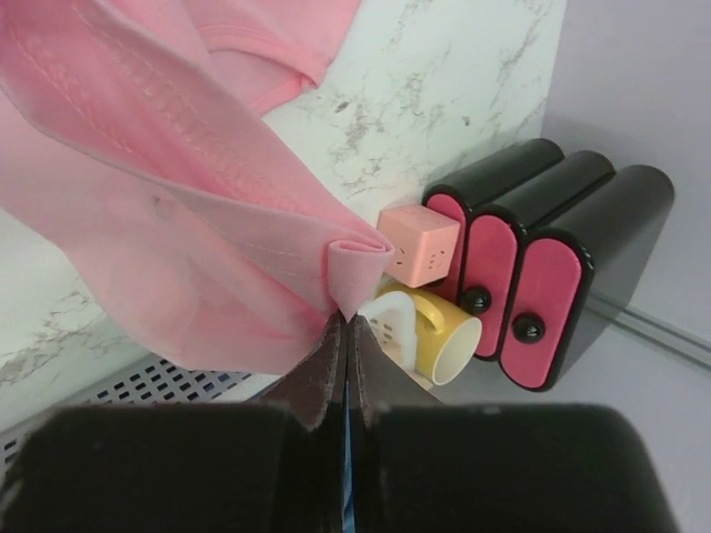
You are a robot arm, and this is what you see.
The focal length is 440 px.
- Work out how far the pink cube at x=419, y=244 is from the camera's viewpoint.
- The camera is 39.6cm from the pink cube at x=419, y=244.
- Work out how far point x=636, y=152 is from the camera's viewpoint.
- The camera is 50.6cm from point x=636, y=152.
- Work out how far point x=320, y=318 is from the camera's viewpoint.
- The camera is 16.6cm from point x=320, y=318.
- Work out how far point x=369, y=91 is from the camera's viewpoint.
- The camera is 35.3cm from point x=369, y=91.
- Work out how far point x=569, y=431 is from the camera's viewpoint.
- The camera is 3.3cm from point x=569, y=431.
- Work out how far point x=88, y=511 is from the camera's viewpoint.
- The camera is 3.0cm from point x=88, y=511.
